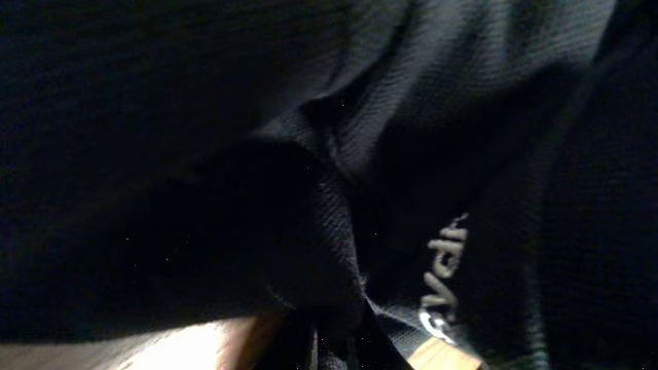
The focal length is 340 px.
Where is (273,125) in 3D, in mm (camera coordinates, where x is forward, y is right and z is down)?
(74, -13, -13)

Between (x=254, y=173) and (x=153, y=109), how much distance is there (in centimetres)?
2.5

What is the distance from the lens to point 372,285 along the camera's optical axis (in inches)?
3.99

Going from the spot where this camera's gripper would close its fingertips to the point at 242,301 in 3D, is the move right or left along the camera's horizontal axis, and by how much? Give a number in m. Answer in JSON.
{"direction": "left", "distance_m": 0.022}

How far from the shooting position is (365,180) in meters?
0.09

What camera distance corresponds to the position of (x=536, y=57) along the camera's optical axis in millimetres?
90

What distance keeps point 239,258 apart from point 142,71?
4.6cm

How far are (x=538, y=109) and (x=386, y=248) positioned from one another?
58mm

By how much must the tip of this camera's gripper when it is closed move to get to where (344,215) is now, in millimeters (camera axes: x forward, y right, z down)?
(-7, 5, -26)

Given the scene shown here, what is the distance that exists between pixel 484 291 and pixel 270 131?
6.6cm

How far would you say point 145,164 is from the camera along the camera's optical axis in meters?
0.06

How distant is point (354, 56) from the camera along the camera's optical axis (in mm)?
72

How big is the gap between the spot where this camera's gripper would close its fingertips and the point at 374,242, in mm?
23

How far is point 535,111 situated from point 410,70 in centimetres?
4.1

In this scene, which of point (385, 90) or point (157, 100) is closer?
point (157, 100)

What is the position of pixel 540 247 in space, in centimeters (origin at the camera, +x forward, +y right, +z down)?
(7.9, 5.0, 1.5)

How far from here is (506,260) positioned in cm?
8.3

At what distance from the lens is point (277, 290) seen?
0.09 m

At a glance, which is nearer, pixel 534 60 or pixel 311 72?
pixel 311 72

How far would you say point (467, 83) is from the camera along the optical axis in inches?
3.39

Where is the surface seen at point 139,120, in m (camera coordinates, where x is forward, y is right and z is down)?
(0.060, -0.035, -0.012)

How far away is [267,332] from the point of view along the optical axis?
0.10 m

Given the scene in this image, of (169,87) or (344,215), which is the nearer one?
(169,87)
